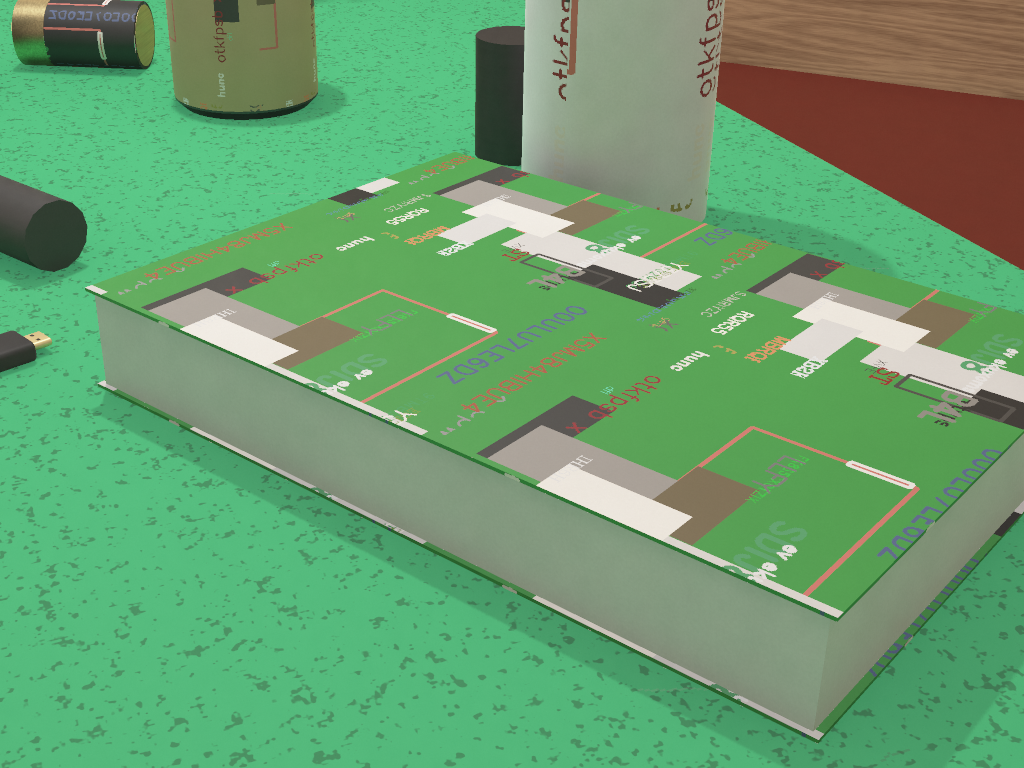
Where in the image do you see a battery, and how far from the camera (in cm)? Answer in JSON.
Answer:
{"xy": [84, 33], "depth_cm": 68.5}

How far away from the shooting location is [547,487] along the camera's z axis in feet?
1.009

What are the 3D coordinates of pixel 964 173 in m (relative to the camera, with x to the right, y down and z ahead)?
(0.932, -0.434, 2.910)

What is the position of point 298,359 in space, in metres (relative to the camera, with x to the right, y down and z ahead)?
(-0.054, -0.006, 0.359)

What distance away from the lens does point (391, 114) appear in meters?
0.647

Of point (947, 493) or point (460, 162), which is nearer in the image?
point (947, 493)

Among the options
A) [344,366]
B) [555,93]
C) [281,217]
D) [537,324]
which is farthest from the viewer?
[555,93]

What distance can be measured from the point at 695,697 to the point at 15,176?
389 millimetres

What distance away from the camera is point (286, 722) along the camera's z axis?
0.938ft

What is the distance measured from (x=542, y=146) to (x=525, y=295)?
117 millimetres

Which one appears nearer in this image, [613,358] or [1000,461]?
[1000,461]

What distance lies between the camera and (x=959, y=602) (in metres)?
0.326

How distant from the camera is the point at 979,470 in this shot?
31.8cm

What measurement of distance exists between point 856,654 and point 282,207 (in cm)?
32.0

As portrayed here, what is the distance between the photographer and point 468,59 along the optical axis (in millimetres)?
734

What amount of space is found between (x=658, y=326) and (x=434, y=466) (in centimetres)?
8.4

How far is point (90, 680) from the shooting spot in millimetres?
296

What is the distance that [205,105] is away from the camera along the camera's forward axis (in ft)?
2.072
